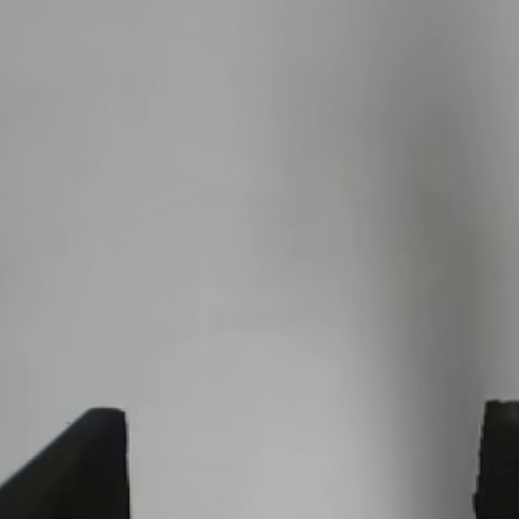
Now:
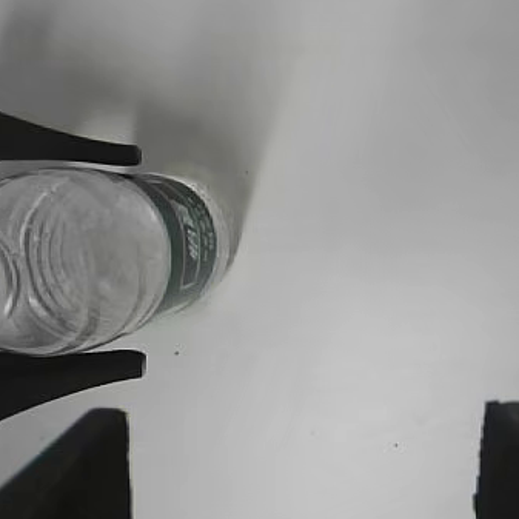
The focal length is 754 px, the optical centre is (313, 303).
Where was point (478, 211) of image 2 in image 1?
[82, 202]
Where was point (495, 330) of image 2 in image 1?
[130, 289]
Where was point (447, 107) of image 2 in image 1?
[28, 132]
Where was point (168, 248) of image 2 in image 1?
out of view
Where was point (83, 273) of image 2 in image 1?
out of view
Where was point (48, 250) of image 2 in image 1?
out of view
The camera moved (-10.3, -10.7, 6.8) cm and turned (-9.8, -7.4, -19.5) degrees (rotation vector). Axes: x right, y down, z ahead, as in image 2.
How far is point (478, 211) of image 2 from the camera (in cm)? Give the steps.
Match in image 1: (82, 202)
Lens distortion: small
Corrected for the turn = (82, 202) rotated by (9.8, 7.4, 19.5) degrees = (245, 16)
Parallax in x = 245 − 478 = -233 px
Pixels from centre = 245 − 313 = -68 px
Depth = (focal length × move right − pixels from centre × move ahead) / parallax = (754 × (-10.3) − (-68) × 6.8) / (-233) = (-7766.2 − (-462.4)) / (-233) = -7303.8 / (-233) = 31.3 cm
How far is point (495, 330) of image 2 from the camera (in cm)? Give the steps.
Match in image 1: (130, 289)
Lens distortion: small
Corrected for the turn = (130, 289) rotated by (9.8, 7.4, 19.5) degrees = (263, 118)
Parallax in x = 263 − 495 = -232 px
Pixels from centre = 263 − 313 = -50 px
Depth = (focal length × move right − pixels from centre × move ahead) / parallax = (754 × (-10.3) − (-50) × 6.8) / (-232) = (-7766.2 − (-340)) / (-232) = -7426.2 / (-232) = 32.0 cm
